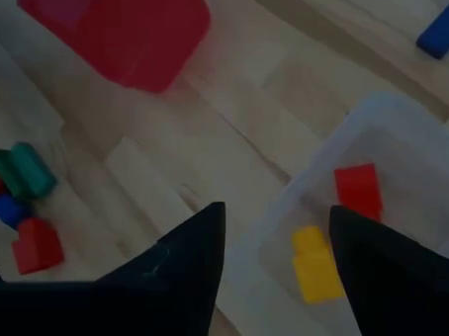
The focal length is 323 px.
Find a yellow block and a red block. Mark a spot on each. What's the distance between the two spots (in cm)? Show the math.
Yellow block: at (313, 263), depth ≈ 25.9 cm
Red block: at (357, 190), depth ≈ 25.3 cm
Offset across the image ≈ 6.9 cm
Depth offset = 25.9 - 25.3 = 0.6 cm
Distance = sqrt(offset across the image^2 + depth offset^2) = sqrt(6.9^2 + 0.6^2) = 6.9 cm
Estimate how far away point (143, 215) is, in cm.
34.7
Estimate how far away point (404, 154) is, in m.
0.280
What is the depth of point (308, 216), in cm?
29.7
